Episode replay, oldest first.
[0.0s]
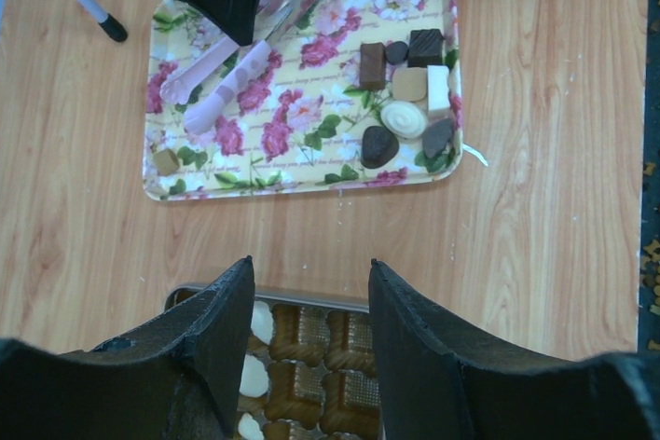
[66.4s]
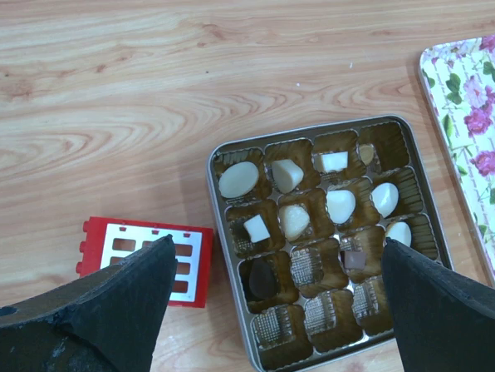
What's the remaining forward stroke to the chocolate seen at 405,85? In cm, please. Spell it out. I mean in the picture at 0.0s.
Twenty centimetres
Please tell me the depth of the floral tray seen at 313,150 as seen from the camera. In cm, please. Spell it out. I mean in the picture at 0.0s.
Thirty-five centimetres
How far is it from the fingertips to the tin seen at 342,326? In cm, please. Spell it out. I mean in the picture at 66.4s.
Nineteen centimetres
